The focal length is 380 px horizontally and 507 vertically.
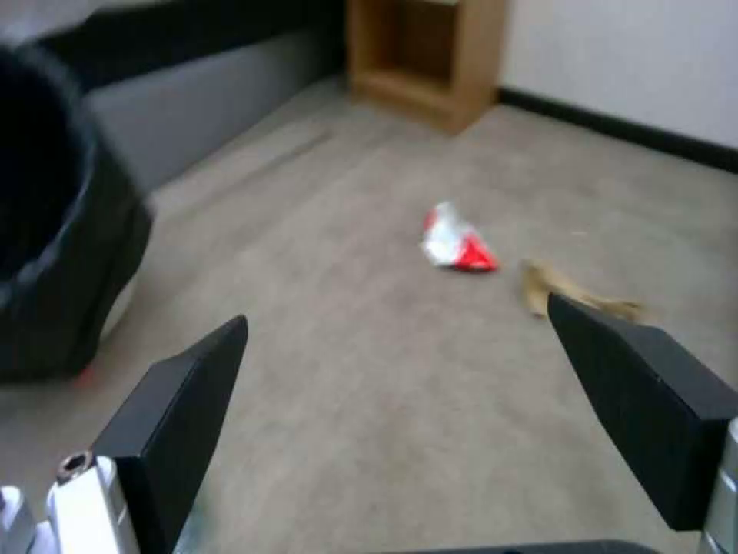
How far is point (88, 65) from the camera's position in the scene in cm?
75.4

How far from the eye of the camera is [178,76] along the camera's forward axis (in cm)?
89.8

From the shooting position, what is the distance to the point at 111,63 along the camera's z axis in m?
0.785

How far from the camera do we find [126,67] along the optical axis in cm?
81.9

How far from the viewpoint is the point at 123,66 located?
81.2cm

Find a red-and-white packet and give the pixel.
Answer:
(456, 242)

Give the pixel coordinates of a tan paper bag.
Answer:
(573,291)

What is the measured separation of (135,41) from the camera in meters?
0.814
